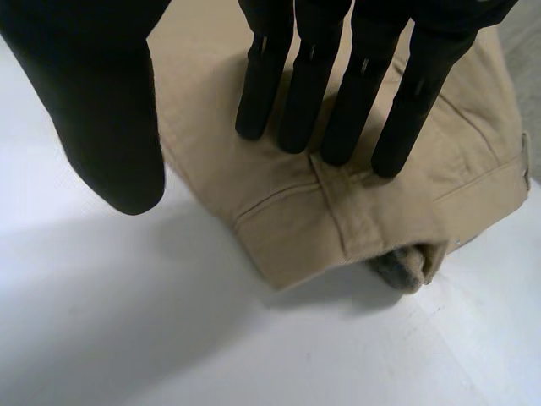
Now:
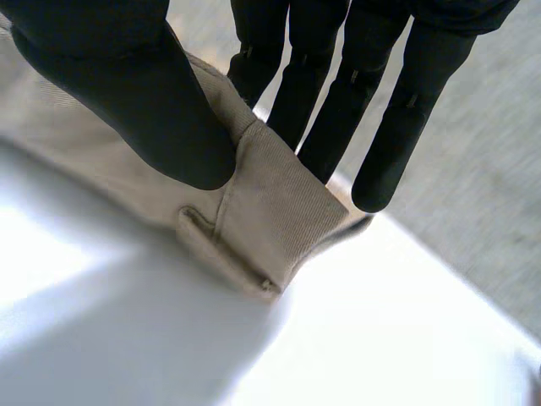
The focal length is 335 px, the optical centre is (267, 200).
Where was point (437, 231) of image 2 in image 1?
out of view
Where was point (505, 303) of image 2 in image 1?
out of view
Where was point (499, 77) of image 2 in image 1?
out of view
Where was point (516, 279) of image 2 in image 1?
out of view
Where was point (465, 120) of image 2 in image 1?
out of view
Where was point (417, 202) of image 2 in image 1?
out of view
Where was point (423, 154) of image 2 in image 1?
out of view
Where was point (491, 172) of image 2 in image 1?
out of view
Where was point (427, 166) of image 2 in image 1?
out of view
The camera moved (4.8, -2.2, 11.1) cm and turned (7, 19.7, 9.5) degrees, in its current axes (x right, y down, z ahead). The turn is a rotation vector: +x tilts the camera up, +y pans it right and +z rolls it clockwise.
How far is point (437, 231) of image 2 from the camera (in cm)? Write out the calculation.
Match in image 1: out of view, so can't triangulate
Depth by eye ≈ 56.8 cm
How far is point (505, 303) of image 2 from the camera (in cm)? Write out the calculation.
Match in image 1: out of view, so can't triangulate
Depth by eye ≈ 54.2 cm
